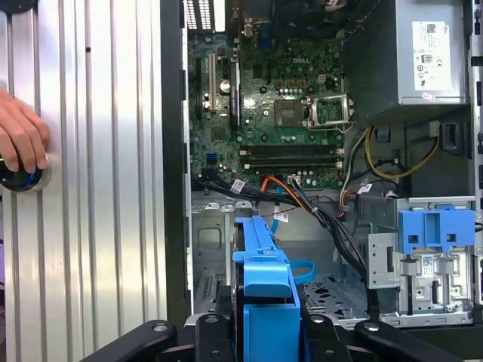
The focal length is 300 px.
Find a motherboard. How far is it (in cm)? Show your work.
Pixel: (252, 84)
Edges: (266, 37), (266, 174)
Size in pixels = 174 - 37 = 137 px
True size ≈ 20.9 cm
Depth = focal length * true size / size in pixels = 300 * 20.9 / 137 = 45.8 cm
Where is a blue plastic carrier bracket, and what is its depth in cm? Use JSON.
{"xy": [272, 323], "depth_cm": 11.2}
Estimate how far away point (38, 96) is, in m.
0.47
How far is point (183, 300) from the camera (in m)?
0.30
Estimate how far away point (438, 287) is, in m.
0.33
